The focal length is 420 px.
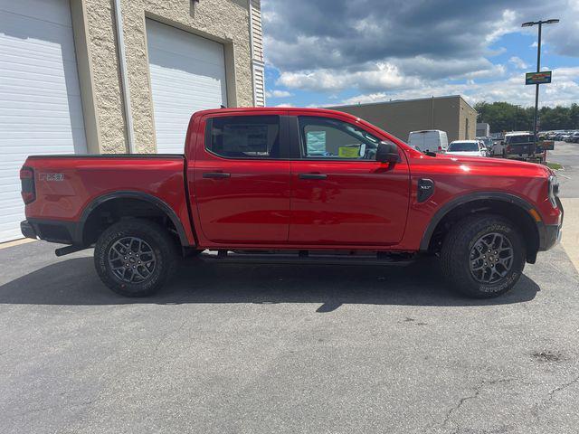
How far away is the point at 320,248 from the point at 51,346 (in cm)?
265

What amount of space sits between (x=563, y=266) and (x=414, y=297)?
243 cm

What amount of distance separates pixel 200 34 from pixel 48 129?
529 cm

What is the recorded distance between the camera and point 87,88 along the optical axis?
875 cm

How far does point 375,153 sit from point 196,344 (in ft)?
8.21

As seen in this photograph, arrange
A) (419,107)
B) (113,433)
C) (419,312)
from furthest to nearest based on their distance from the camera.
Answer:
(419,107) → (419,312) → (113,433)

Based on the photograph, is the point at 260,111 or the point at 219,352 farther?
the point at 260,111

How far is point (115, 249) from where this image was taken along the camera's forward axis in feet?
14.9

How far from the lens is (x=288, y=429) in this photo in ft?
7.97

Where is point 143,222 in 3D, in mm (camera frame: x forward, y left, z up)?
(4562, 1597, -64)

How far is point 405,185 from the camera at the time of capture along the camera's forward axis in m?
4.17

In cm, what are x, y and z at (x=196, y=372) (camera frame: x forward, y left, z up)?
(308, 68, -115)

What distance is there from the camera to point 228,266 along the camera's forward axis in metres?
5.82

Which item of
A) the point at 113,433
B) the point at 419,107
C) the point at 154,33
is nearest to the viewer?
the point at 113,433

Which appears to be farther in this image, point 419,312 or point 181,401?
point 419,312

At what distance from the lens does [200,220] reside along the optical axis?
443cm

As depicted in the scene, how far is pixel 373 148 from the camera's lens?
4340 millimetres

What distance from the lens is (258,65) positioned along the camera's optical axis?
46.6 feet

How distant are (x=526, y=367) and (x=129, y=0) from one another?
1028 cm

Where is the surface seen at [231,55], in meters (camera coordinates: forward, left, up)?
(12.86, 1.80, 4.98)

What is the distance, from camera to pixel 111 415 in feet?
8.57

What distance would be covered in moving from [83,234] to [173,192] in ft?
3.83

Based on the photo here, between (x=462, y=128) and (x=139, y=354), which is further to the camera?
(x=462, y=128)
